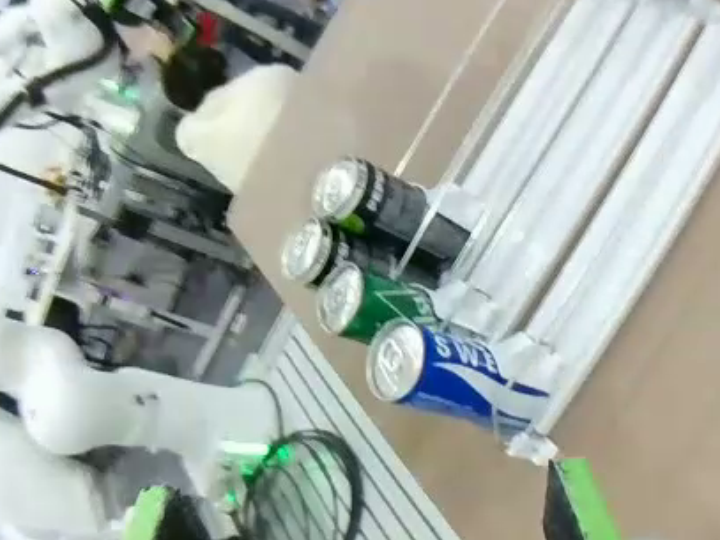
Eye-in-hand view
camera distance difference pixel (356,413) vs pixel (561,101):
32cm
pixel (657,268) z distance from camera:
42cm
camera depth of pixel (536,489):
44cm
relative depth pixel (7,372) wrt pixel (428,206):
23cm
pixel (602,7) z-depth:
52cm
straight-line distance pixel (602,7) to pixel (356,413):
58cm
